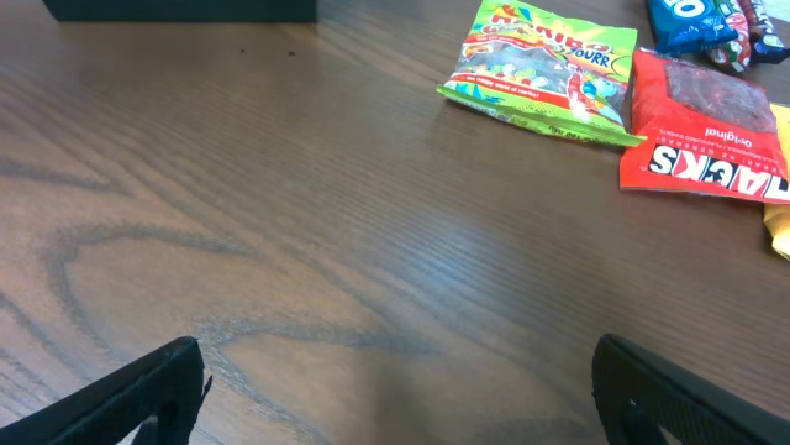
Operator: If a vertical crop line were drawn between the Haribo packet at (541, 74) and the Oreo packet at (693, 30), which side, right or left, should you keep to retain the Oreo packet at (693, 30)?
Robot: Right.
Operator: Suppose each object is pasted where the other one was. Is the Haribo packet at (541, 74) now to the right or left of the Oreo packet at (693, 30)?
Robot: Right.
